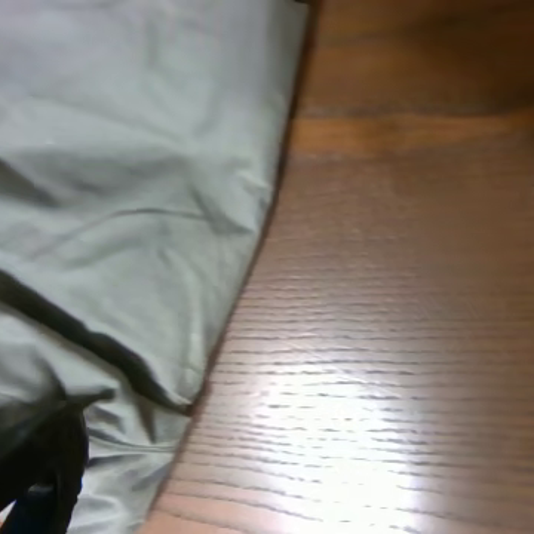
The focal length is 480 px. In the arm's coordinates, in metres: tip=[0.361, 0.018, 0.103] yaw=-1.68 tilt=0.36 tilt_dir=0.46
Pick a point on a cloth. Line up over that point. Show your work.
Cloth: pixel (67, 120)
Spot straight below the gripper: (376, 314)
Offset right in the picture: about -0.146 m
Offset up in the picture: about 0.084 m
Picture right, in the arm's axes = (cos(yaw), sin(yaw)) = (cos(-1.68), sin(-1.68)) = (-0.109, -0.994)
Picture up, in the arm's axes = (-sin(yaw), cos(yaw)) = (0.994, -0.109)
Move = offset right * picture right + offset up * picture up = -0.146 * (-0.109, -0.994) + 0.084 * (0.994, -0.109) = (0.099, 0.136) m
Goal = tip + move = (0.361, 0.018) + (0.099, 0.136) = (0.460, 0.154) m
Distance to move = sqrt(0.099^2 + 0.136^2) = 0.168 m
Lined up to begin with (within 0.02 m)? 0.168 >= 0.02, so no
